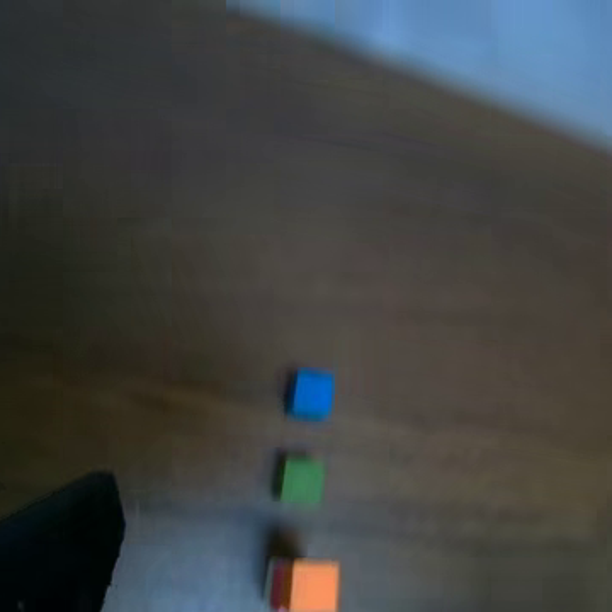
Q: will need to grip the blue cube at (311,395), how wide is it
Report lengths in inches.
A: Approx. 1.2 in.
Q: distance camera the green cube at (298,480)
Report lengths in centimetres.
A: Approx. 37.4 cm.
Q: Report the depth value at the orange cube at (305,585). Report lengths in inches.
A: Approx. 12.2 in.
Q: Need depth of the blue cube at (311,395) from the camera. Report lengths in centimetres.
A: Approx. 40.0 cm.
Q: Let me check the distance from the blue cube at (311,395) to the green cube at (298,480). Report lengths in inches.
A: Approx. 2.4 in.
